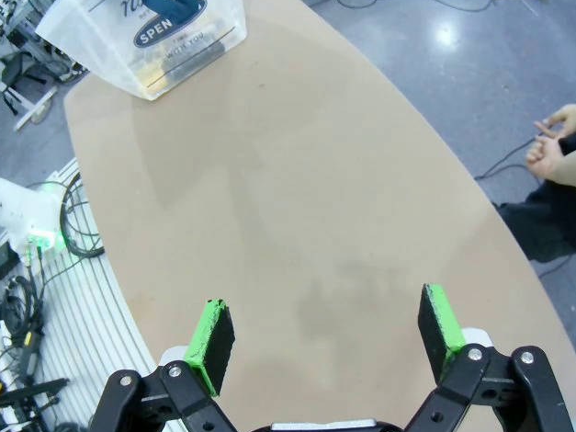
Input: I'd like to know which is nearer the camera: the point at (399, 21) or the point at (457, 230).
Output: The point at (457, 230).
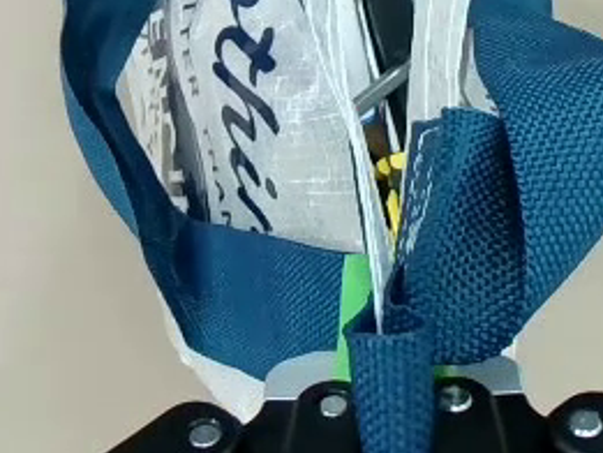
Input: I'd like to know which is nearer the camera: the point at (423, 204) or the point at (3, 121).
Output: The point at (423, 204).
